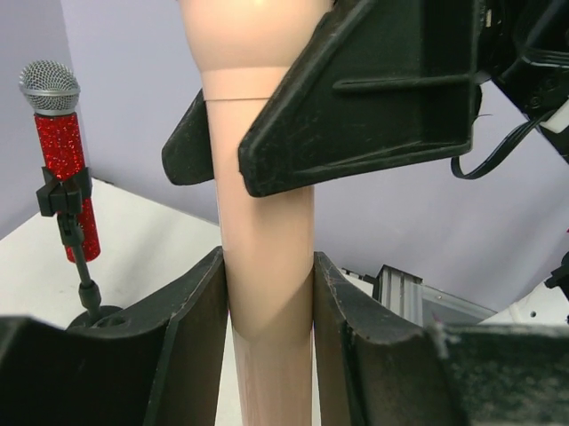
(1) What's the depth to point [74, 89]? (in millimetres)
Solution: Around 347 mm.
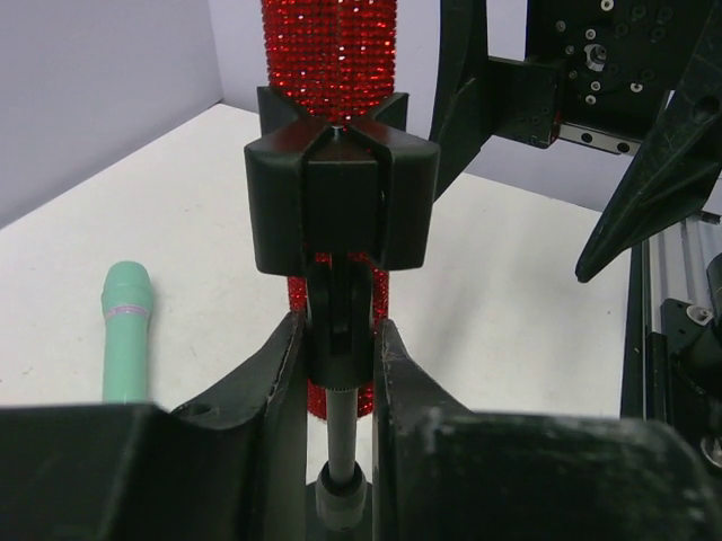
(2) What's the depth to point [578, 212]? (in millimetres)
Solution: Around 610 mm.
